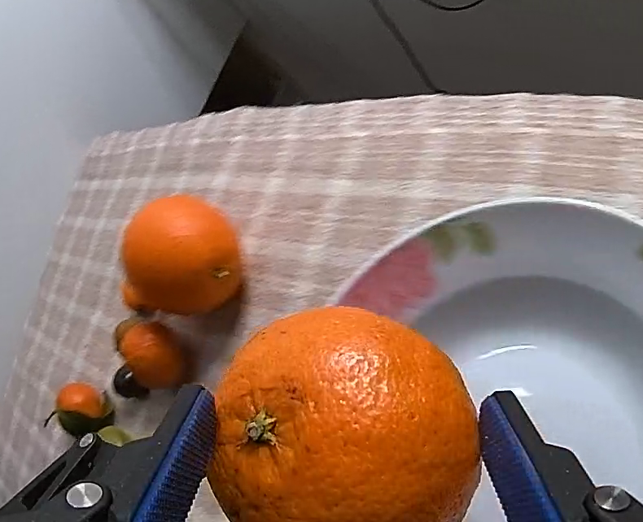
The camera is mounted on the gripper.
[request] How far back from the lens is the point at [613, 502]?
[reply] Roughly 6.9 cm from the viewpoint.
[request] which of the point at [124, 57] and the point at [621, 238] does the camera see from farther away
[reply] The point at [124, 57] is more distant.
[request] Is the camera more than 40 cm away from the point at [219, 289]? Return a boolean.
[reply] false
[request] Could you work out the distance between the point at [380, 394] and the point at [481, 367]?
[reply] Somewhere around 8.8 cm.
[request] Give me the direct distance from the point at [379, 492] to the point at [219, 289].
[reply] Roughly 17.1 cm in a straight line.
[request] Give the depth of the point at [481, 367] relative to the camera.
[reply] Roughly 18.0 cm from the viewpoint.
